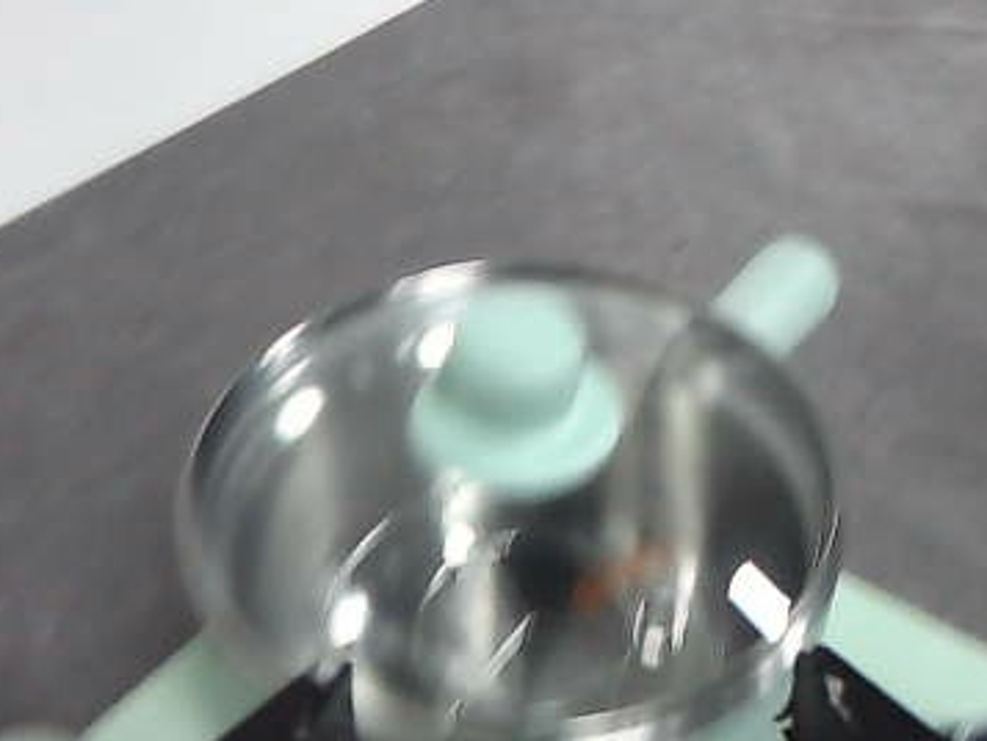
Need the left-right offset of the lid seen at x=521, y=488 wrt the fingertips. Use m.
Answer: Left by 0.014 m
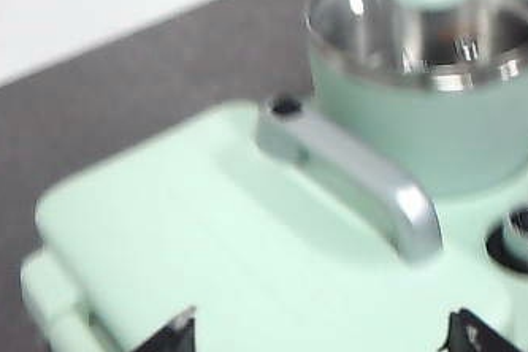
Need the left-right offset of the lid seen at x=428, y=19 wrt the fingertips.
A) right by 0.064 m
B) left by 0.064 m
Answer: A) right by 0.064 m
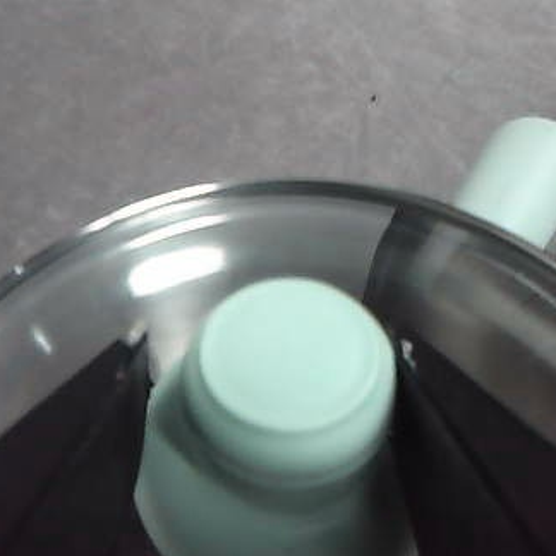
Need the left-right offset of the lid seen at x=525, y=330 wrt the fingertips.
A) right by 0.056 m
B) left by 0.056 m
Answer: A) right by 0.056 m
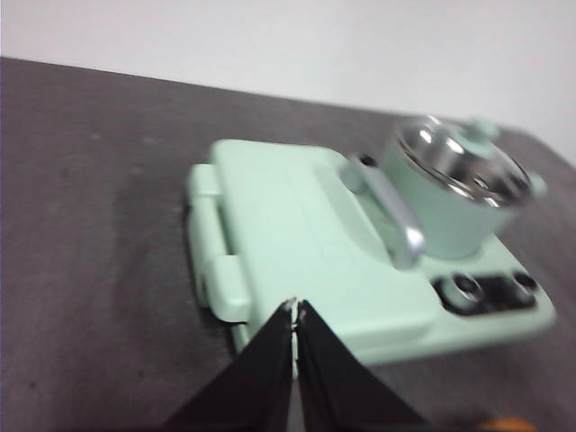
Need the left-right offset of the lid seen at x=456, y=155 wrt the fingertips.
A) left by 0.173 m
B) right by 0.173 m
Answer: B) right by 0.173 m
